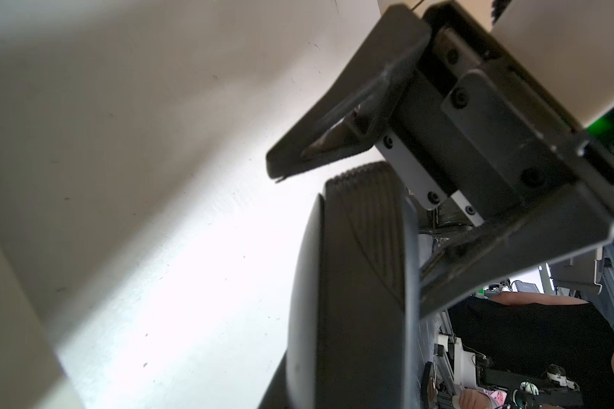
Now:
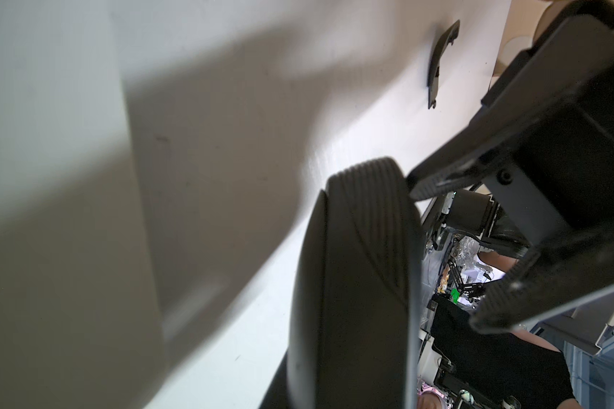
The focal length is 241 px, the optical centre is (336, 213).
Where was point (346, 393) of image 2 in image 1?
on the gripper
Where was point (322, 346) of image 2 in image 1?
on the gripper
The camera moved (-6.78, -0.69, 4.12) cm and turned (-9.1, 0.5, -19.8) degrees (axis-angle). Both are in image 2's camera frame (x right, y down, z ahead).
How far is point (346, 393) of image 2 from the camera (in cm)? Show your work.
In image 1: it moves with the camera, so can't triangulate
Depth by eye ≈ 3.8 cm
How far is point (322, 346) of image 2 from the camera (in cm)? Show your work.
In image 1: it moves with the camera, so can't triangulate
Depth by eye ≈ 4.2 cm
